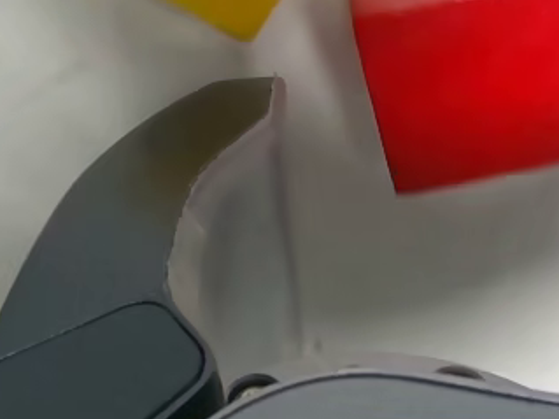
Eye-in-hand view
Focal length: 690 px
depth difference (the spot at pixel [342, 242] farther than the red cube at [470, 51]) (centimetres) = 8.3
the spot at pixel [444, 120] or the spot at pixel [4, 165] farther away = spot at pixel [4, 165]
the spot at pixel [423, 13] / the spot at pixel [374, 279] distance (centimetres) = 10.9
the spot at pixel [293, 132] camera range (centimetres) = 17.9
the spot at pixel [4, 165] → the red cube at [470, 51] length (centimetres) = 13.1
closest to lens, the spot at pixel [423, 13] or the spot at pixel [374, 279] = spot at pixel [423, 13]
range to the spot at pixel [442, 16] (centimetres) = 11.5
dist the spot at pixel [444, 120] to the spot at pixel [342, 242] (centimetres) = 8.1
